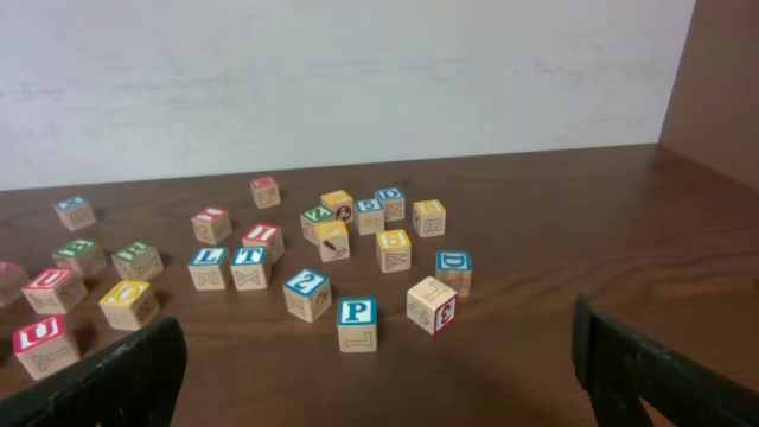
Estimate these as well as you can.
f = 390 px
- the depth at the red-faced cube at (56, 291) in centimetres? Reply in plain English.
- The camera is 33.8 centimeters from the red-faced cube at (56, 291).
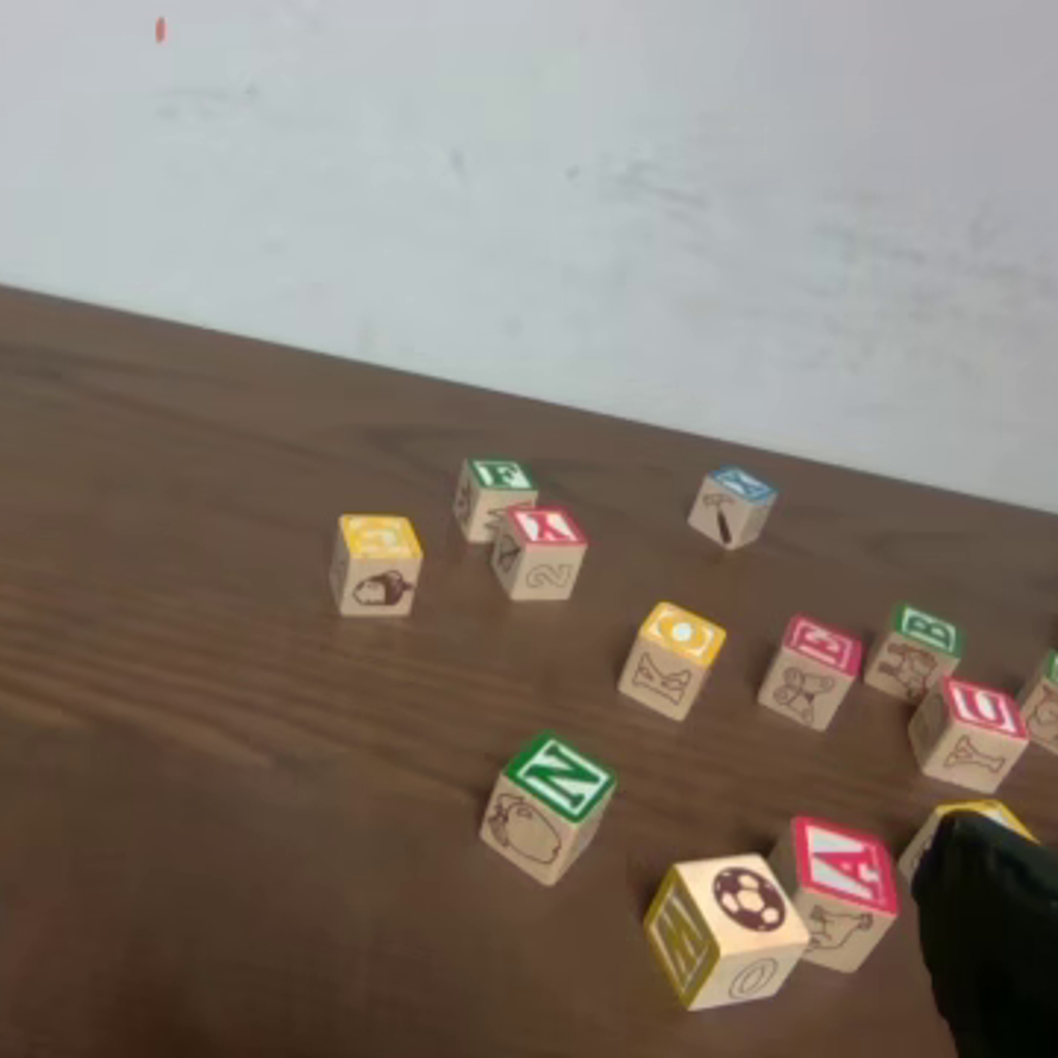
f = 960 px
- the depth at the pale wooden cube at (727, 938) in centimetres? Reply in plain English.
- The camera is 25.8 centimeters from the pale wooden cube at (727, 938).
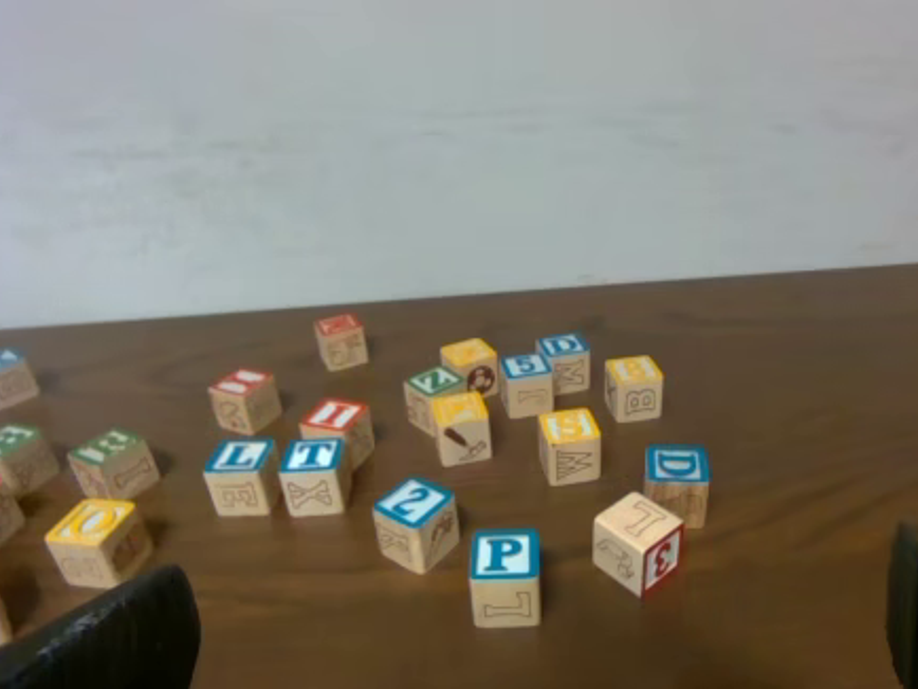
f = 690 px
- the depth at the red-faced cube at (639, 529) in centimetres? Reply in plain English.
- The camera is 30.9 centimeters from the red-faced cube at (639, 529).
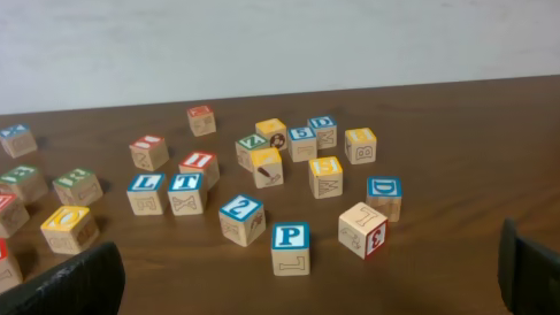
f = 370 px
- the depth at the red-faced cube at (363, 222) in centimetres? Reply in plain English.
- The camera is 30.9 centimeters from the red-faced cube at (363, 222).
